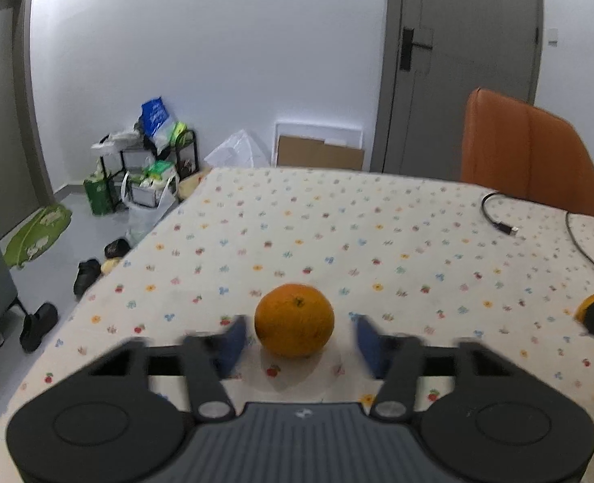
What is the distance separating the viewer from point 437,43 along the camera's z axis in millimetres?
1129

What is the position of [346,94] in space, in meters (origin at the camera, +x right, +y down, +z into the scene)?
(0.245, -0.745, 1.380)

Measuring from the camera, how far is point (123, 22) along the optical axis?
1.231m

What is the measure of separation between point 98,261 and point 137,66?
45.42 inches

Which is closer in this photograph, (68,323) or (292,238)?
(68,323)

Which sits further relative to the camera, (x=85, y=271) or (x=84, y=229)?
(x=84, y=229)

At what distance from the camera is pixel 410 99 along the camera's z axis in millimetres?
1320

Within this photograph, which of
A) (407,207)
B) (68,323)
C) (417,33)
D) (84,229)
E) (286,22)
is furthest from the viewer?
(84,229)

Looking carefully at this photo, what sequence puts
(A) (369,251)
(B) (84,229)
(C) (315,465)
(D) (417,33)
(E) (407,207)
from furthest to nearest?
(B) (84,229) > (D) (417,33) > (E) (407,207) > (A) (369,251) > (C) (315,465)

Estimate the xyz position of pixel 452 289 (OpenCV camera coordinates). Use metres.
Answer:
(0.118, 0.036, 0.206)

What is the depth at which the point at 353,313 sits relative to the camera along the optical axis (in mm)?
187

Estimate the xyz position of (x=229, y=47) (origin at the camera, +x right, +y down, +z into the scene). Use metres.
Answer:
(-0.358, -1.016, 1.315)

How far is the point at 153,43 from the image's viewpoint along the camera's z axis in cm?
131.7

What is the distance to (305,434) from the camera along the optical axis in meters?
0.051

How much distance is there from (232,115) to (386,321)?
1585 mm

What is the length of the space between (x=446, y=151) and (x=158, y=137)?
1.545 m

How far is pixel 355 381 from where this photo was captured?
0.145m

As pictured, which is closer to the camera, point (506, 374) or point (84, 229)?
point (506, 374)

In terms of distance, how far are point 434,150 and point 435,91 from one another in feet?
1.052

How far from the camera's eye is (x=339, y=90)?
1.375 m

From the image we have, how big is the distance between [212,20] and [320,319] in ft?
5.539

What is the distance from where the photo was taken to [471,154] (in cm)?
39.5

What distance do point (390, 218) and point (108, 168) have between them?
6.483ft
